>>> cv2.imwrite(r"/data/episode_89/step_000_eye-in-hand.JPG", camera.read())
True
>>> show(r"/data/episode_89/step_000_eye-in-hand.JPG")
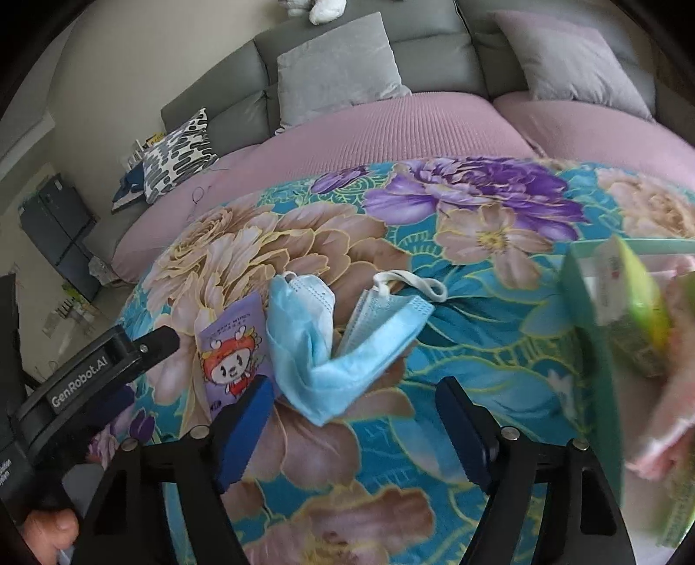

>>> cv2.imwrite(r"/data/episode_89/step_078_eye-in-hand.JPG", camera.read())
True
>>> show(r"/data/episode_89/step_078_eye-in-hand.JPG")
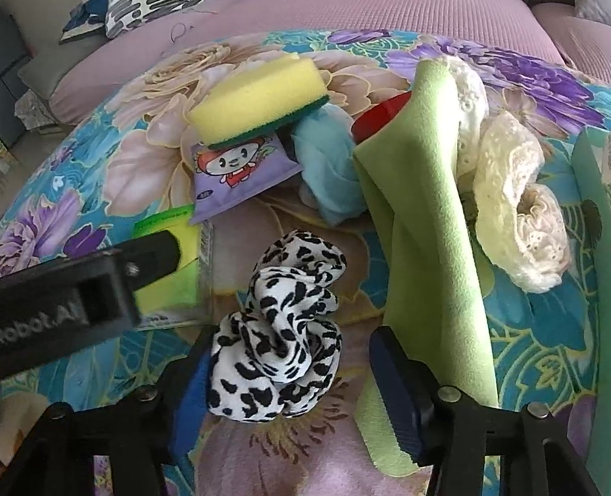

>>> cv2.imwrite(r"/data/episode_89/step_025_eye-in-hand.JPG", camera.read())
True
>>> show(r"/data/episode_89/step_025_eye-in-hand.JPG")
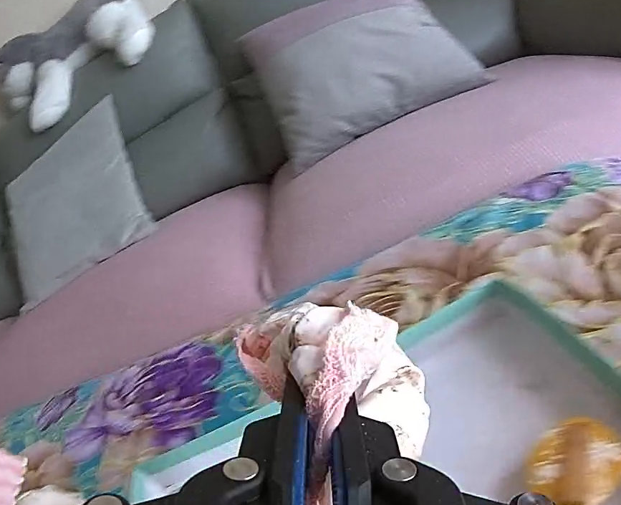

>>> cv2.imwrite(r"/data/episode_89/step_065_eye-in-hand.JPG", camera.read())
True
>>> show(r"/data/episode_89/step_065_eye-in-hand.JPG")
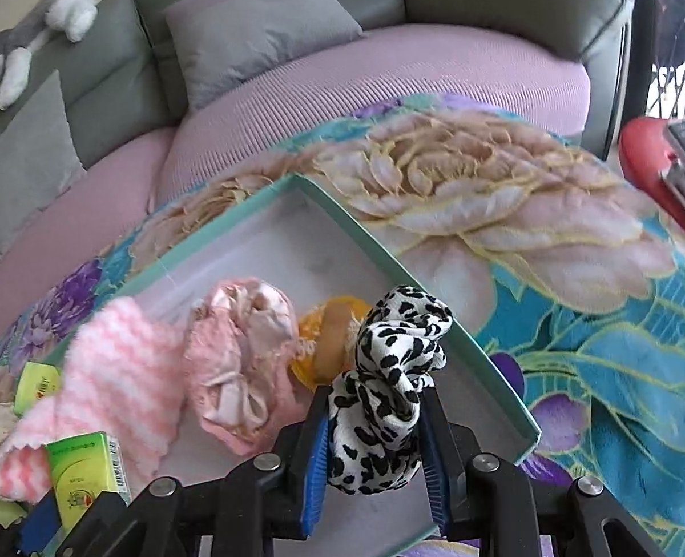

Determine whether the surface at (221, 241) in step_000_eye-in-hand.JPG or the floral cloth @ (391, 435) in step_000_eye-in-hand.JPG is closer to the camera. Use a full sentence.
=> Comparing the surface at (221, 241) in step_000_eye-in-hand.JPG and the floral cloth @ (391, 435) in step_000_eye-in-hand.JPG, the smaller distance from the camera belongs to the floral cloth @ (391, 435) in step_000_eye-in-hand.JPG.
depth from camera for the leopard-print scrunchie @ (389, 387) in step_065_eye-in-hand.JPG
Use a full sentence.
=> The z-distance from the camera to the leopard-print scrunchie @ (389, 387) in step_065_eye-in-hand.JPG is 100 mm.
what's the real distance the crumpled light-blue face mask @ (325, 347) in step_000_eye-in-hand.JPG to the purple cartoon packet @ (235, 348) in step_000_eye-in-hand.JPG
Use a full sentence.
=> As the crow flies, the crumpled light-blue face mask @ (325, 347) in step_000_eye-in-hand.JPG to the purple cartoon packet @ (235, 348) in step_000_eye-in-hand.JPG is 73 mm.
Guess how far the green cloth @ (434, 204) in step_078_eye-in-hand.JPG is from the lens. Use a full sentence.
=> The camera is separated from the green cloth @ (434, 204) in step_078_eye-in-hand.JPG by 79 mm.
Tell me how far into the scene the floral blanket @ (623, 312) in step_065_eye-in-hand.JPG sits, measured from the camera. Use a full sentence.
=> The camera sees the floral blanket @ (623, 312) in step_065_eye-in-hand.JPG at a depth of 130 mm.
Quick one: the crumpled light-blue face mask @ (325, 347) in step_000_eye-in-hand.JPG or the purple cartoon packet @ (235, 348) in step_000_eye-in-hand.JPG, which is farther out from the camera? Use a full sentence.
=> Measured from the camera, the farther of the purple cartoon packet @ (235, 348) in step_000_eye-in-hand.JPG and the crumpled light-blue face mask @ (325, 347) in step_000_eye-in-hand.JPG is the purple cartoon packet.
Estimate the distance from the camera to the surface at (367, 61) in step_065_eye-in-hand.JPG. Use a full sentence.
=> Relative to the camera, the surface at (367, 61) in step_065_eye-in-hand.JPG sits at a depth of 510 mm.
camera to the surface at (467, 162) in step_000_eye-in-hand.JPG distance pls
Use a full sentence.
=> The camera is separated from the surface at (467, 162) in step_000_eye-in-hand.JPG by 244 mm.
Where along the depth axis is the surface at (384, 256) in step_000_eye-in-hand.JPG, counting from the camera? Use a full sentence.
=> The camera is separated from the surface at (384, 256) in step_000_eye-in-hand.JPG by 191 mm.
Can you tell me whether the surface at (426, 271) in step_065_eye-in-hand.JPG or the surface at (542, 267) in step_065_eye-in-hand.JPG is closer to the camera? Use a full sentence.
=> Comparing the surface at (426, 271) in step_065_eye-in-hand.JPG and the surface at (542, 267) in step_065_eye-in-hand.JPG, the smaller distance from the camera belongs to the surface at (542, 267) in step_065_eye-in-hand.JPG.
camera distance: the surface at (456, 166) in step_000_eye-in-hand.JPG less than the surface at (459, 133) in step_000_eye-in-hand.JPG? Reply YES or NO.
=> YES
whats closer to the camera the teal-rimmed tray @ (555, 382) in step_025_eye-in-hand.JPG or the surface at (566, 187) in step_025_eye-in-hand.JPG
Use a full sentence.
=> Of the teal-rimmed tray @ (555, 382) in step_025_eye-in-hand.JPG and the surface at (566, 187) in step_025_eye-in-hand.JPG, the one in front from the camera's view is the teal-rimmed tray @ (555, 382) in step_025_eye-in-hand.JPG.
